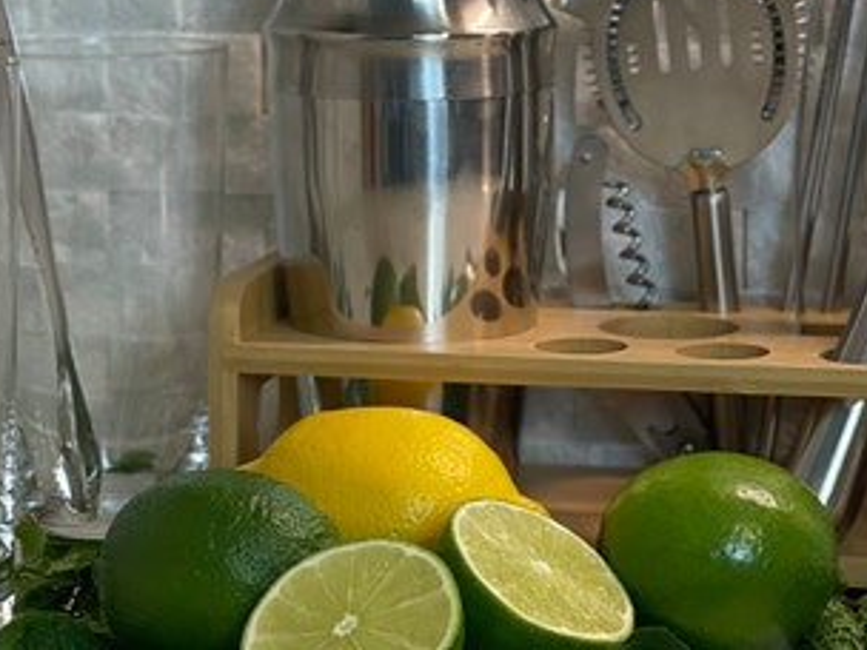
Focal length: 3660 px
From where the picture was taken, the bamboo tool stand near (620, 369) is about 108.8 centimeters away.
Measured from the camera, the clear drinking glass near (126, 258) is 110.7 centimeters away.
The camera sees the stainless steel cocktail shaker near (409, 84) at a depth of 110.9 centimeters.
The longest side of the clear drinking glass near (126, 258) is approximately 15.1 centimeters.
